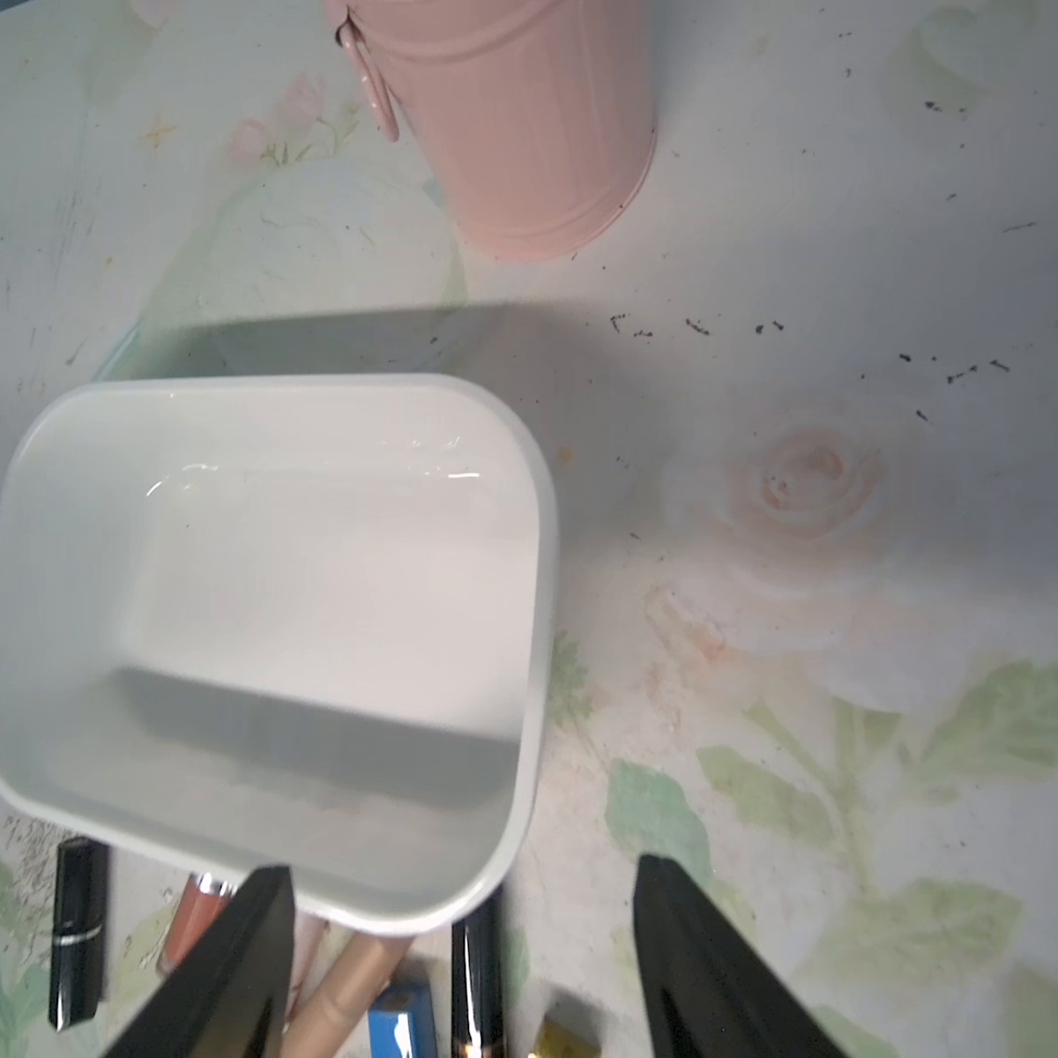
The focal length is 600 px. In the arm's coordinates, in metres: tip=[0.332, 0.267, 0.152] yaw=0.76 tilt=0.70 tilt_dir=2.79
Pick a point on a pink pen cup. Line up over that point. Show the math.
Pink pen cup: pixel (520, 82)
Where the gripper would land: (583, 749)
Error right in the picture ≈ -0.001 m
Error up in the picture ≈ 0.193 m
Picture right, in the arm's axes = (cos(yaw), sin(yaw)) = (cos(0.76), sin(0.76)) = (0.725, 0.689)
Picture up, in the arm's axes = (-sin(yaw), cos(yaw)) = (-0.689, 0.725)
Move = error right × picture right + error up × picture up = -0.001 × (0.725, 0.689) + 0.193 × (-0.689, 0.725) = (-0.134, 0.139) m
Target = tip + move = (0.332, 0.267) + (-0.134, 0.139) = (0.198, 0.406) m
Distance to move = √((-0.134)² + 0.139²) = 0.193 m
Lined up before moving (within 0.02 m)? 0.193 ≥ 0.02, so no
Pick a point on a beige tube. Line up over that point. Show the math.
Beige tube: pixel (361, 972)
Where the gripper would land: (583, 749)
Error right in the picture ≈ -0.086 m
Error up in the picture ≈ -0.083 m
Picture right, in the arm's axes = (cos(yaw), sin(yaw)) = (cos(0.76), sin(0.76)) = (0.725, 0.689)
Picture up, in the arm's axes = (-sin(yaw), cos(yaw)) = (-0.689, 0.725)
Move = error right × picture right + error up × picture up = -0.086 × (0.725, 0.689) + (-0.083) × (-0.689, 0.725) = (-0.005, -0.119) m
Target = tip + move = (0.332, 0.267) + (-0.005, -0.119) = (0.327, 0.148) m
Distance to move = √((-0.005)² + (-0.119)²) = 0.119 m
Lined up before moving (within 0.02 m)? 0.119 ≥ 0.02, so no
